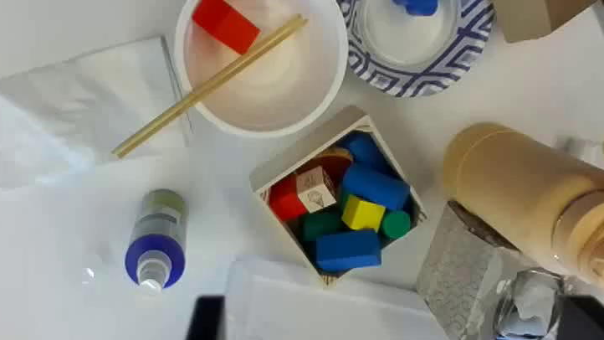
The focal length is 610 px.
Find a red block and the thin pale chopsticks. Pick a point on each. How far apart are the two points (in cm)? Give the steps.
Red block: pixel (226, 23), depth: about 52.7 cm
Thin pale chopsticks: pixel (211, 85), depth: about 56.2 cm
Offset in the image plane: about 4.7 cm
Depth offset = 56.2 - 52.7 = 3.5 cm
Total distance = sqrt(offset in the image plane^2 + depth offset^2) = sqrt(4.7^2 + 3.5^2) = 5.9 cm
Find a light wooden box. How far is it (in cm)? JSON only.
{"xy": [306, 145], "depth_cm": 61.5}
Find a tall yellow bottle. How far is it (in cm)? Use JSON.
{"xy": [512, 181], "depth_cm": 53.5}
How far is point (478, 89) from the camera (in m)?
0.636
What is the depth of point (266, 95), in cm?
60.4
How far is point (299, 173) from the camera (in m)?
0.626
